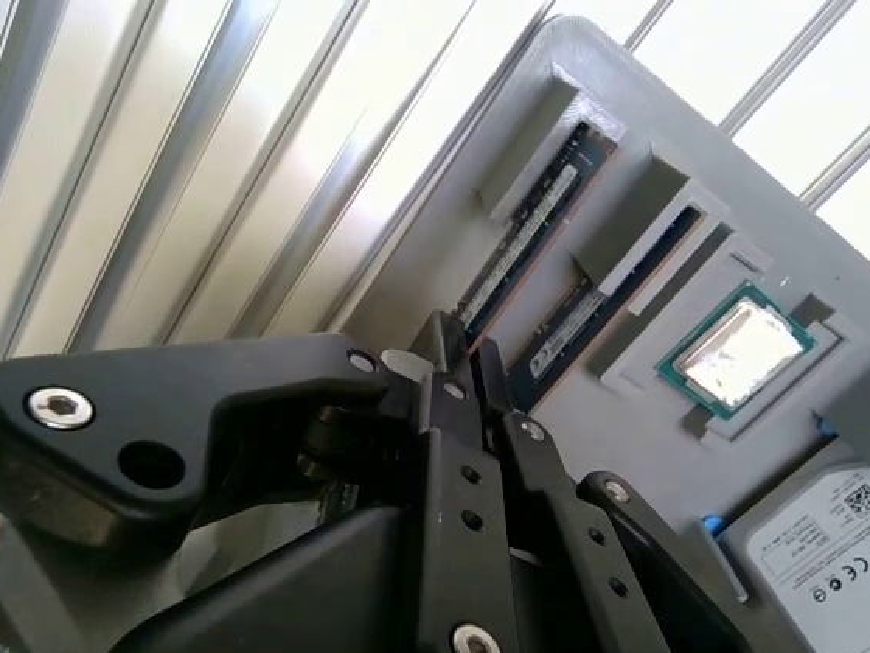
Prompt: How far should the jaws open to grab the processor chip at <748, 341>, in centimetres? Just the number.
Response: 3.6

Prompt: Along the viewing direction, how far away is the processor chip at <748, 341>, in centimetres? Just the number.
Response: 18.7

